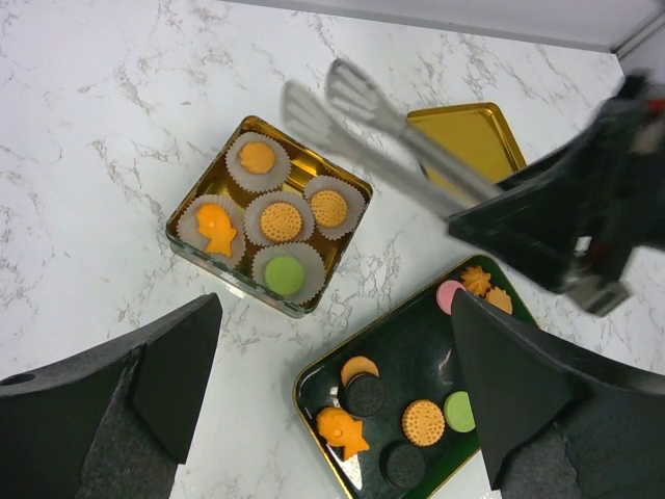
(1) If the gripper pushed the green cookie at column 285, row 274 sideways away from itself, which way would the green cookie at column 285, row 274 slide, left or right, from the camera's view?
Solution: left
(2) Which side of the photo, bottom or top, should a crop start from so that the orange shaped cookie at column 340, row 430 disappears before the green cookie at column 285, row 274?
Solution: bottom
